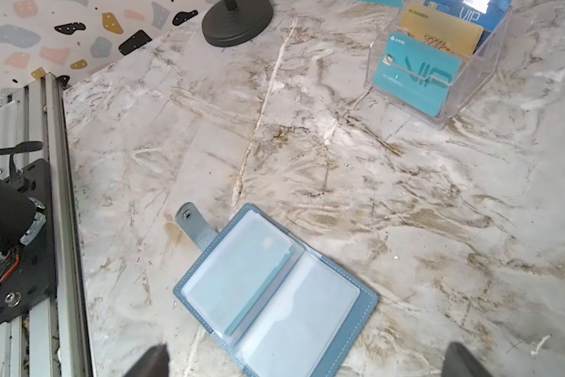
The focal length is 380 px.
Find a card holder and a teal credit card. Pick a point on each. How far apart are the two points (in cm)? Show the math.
Card holder: pixel (278, 303), depth: about 30.5 cm
Teal credit card: pixel (423, 86), depth: about 38.2 cm
Difference across the image: about 22.8 cm
Depth difference = 38.2 - 30.5 = 7.7 cm
Straight-line distance = sqrt(difference across the image^2 + depth difference^2) = sqrt(22.8^2 + 7.7^2) = 24.1 cm
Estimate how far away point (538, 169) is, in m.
0.328
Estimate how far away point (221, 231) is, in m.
0.366
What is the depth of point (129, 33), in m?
0.671
